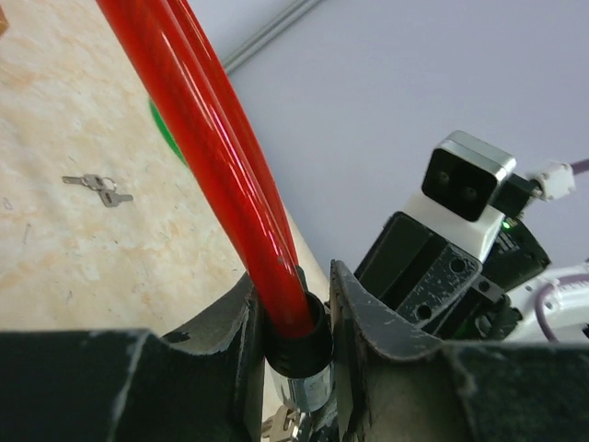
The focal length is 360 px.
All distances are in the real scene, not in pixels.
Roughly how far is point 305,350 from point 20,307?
22.5 cm

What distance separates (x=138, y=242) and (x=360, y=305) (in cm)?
31.8

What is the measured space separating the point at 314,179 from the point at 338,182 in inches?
2.30

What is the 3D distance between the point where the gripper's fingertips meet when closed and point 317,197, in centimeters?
70.9

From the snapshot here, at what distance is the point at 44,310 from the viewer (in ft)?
0.804

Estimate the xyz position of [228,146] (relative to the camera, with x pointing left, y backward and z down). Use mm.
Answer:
(16, -80, -17)

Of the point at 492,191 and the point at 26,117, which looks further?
the point at 26,117

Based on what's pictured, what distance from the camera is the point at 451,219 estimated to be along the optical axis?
222 millimetres

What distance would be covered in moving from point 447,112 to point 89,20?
26.19 inches

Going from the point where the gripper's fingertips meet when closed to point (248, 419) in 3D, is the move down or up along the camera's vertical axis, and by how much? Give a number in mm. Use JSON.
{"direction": "down", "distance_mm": 25}

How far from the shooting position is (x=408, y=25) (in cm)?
77.6

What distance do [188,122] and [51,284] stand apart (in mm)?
251

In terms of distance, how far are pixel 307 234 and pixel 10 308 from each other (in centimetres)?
66.8

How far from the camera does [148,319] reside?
319 millimetres

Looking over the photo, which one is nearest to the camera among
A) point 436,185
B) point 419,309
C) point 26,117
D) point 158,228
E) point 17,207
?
point 419,309

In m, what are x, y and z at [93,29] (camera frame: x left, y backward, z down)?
(0.292, -0.503, -0.271)

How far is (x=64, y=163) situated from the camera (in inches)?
12.99

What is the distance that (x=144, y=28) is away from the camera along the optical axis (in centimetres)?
6.8

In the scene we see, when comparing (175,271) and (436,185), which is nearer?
(436,185)

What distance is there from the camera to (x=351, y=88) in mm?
819

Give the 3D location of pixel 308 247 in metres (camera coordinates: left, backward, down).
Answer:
(-0.023, -0.860, 0.061)

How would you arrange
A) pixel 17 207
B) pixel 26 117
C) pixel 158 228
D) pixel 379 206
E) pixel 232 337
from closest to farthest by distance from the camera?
pixel 232 337
pixel 17 207
pixel 26 117
pixel 158 228
pixel 379 206

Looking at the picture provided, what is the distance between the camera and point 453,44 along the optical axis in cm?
74.9

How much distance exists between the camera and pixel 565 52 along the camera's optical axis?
0.688 meters

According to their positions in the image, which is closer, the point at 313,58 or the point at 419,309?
the point at 419,309

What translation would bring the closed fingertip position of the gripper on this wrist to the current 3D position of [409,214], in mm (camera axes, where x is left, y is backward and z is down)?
(-70, -81, -24)

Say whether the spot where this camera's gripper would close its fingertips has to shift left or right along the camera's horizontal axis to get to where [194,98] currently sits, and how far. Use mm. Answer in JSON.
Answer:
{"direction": "left", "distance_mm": 22}
